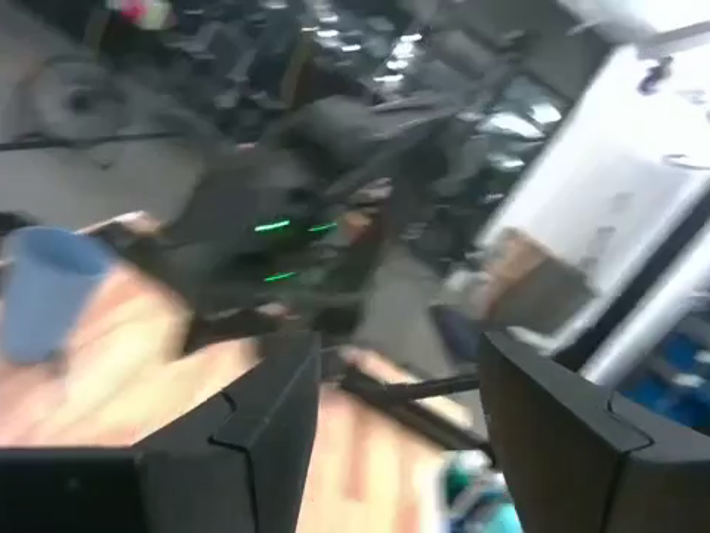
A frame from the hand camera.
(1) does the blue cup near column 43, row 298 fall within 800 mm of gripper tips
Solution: Yes.
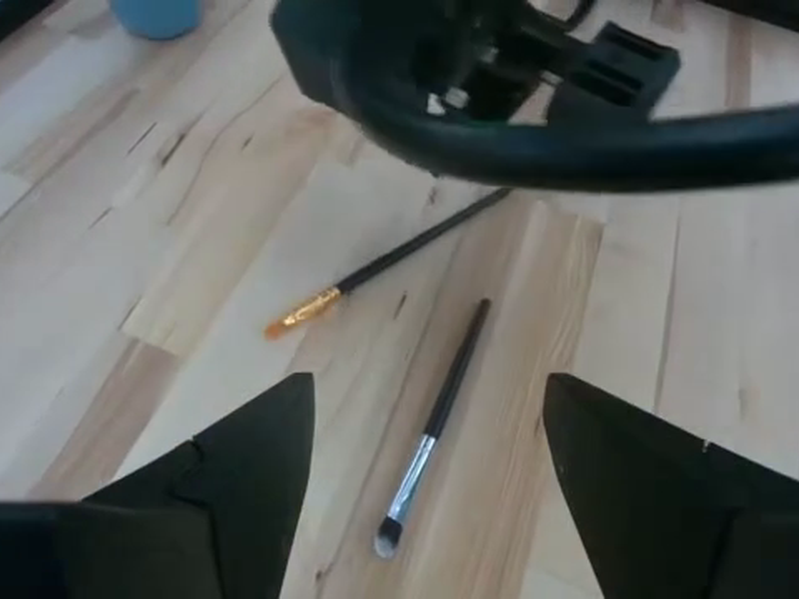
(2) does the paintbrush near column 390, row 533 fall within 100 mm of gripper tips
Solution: No.
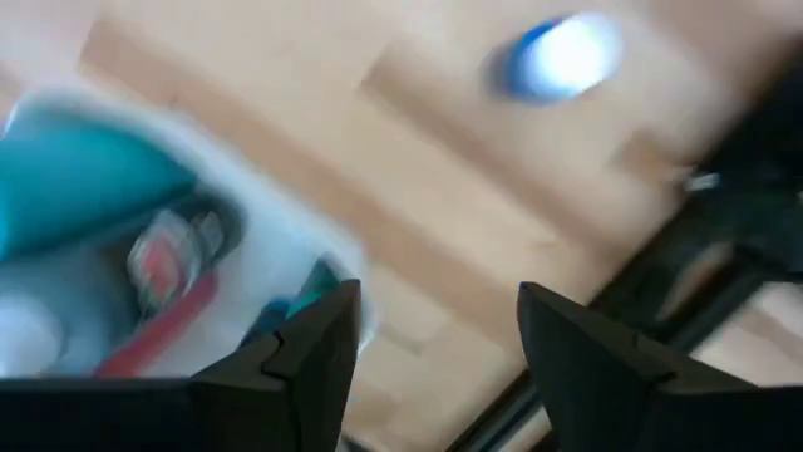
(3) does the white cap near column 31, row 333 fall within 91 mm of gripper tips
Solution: No.
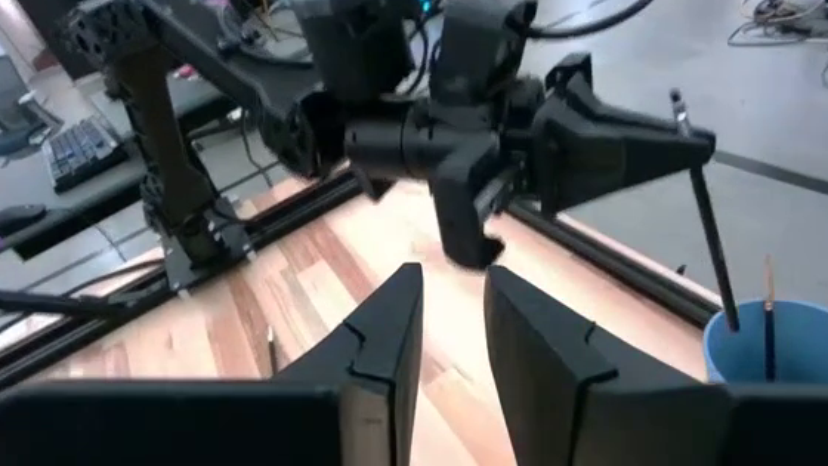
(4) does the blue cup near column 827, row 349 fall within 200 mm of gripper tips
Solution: No.
